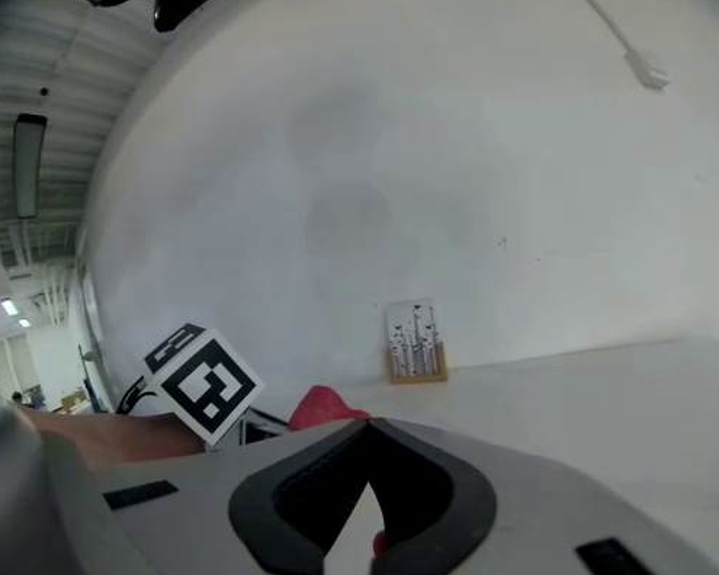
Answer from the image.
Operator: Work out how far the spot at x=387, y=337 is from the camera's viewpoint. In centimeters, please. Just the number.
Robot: 40.9
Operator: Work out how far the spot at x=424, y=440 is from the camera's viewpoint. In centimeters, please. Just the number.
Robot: 7.3
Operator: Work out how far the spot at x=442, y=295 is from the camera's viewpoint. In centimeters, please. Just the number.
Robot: 36.9
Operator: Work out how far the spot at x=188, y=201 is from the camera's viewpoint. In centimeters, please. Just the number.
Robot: 55.5
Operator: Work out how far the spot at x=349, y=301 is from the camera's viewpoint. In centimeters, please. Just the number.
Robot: 42.9
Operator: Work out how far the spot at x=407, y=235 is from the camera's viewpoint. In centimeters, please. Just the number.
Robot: 38.1
